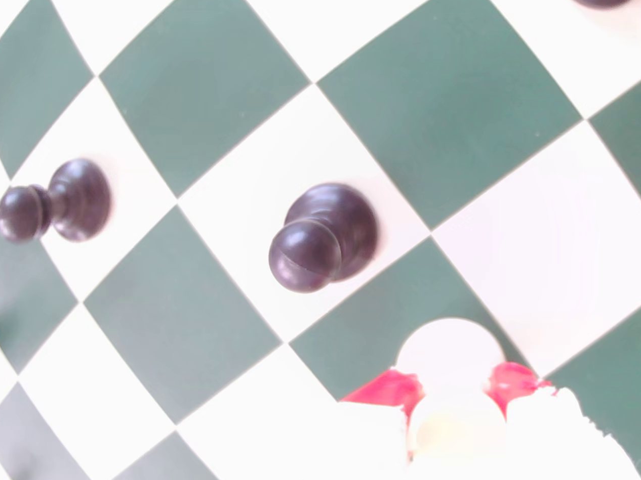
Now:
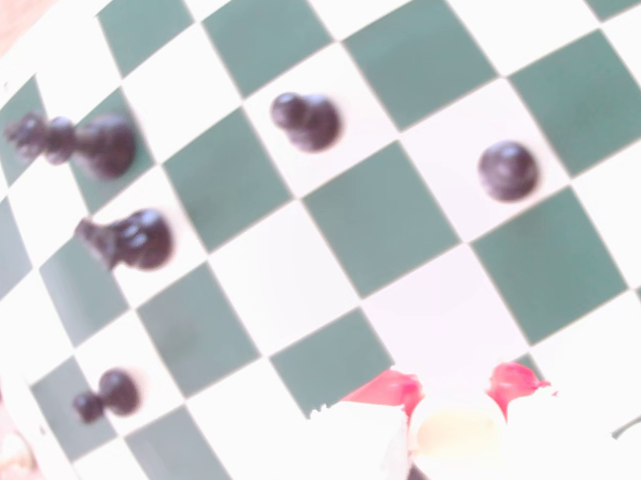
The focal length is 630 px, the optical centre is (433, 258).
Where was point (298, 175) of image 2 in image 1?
[75, 272]
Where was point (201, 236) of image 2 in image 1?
[7, 355]
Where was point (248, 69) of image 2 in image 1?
[12, 138]
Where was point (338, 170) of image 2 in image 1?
[117, 259]
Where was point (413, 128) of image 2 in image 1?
[194, 186]
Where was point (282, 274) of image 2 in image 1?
[91, 396]
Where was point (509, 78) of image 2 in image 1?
[324, 82]
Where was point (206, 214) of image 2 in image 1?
[6, 327]
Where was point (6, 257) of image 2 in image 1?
out of view
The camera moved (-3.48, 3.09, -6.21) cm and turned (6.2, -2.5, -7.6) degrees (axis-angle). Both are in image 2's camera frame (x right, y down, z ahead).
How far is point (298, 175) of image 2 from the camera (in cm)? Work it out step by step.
Same point in image 1: (75, 272)
Lens distortion: too large to triangulate
Depth ≈ 18.5 cm
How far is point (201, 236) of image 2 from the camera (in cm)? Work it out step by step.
Same point in image 1: (7, 355)
Lens distortion: too large to triangulate
Depth ≈ 18.8 cm
